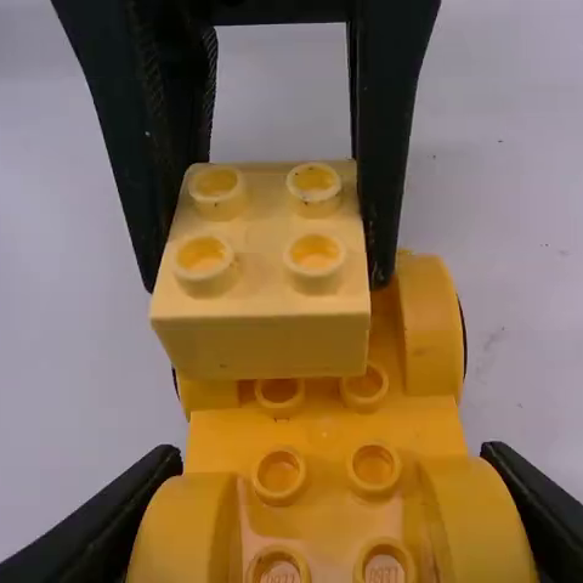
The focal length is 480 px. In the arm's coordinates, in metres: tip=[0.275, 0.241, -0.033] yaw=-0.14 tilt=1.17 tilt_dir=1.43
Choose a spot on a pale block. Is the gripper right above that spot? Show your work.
Pale block: at (261, 284)
Spot straight below the gripper: (336, 471)
Error right in the picture ≈ -0.011 m
Error up in the picture ≈ 0.014 m
Picture right, in the arm's axes = (cos(yaw), sin(yaw)) = (cos(-0.14), sin(-0.14)) = (0.990, -0.140)
Picture up, in the arm's axes = (-sin(yaw), cos(yaw)) = (0.140, 0.990)
Move = error right * picture right + error up * picture up = -0.011 * (0.990, -0.140) + 0.014 * (0.140, 0.990) = (-0.009, 0.015) m
New position = tip + move = (0.275, 0.241) + (-0.009, 0.015) = (0.266, 0.256) m
Length of the move = sqrt((-0.009)^2 + 0.015^2) = 0.017 m
Lined up (within 0.02 m)? 0.017 < 0.02, so yes
